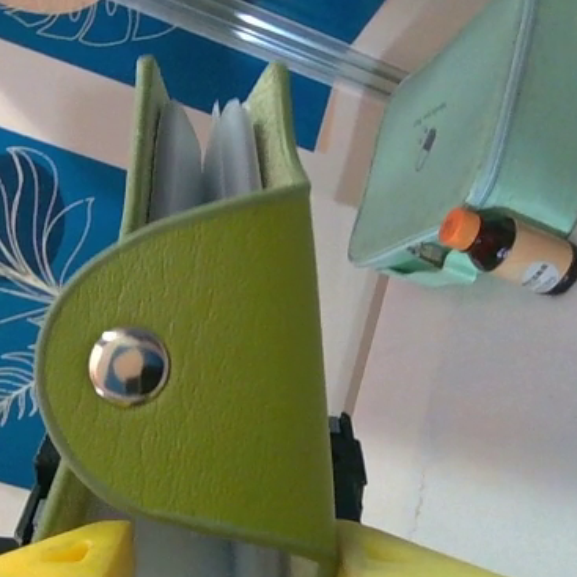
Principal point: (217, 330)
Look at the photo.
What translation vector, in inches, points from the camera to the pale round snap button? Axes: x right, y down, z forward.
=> -0.4, 0.2, 3.0
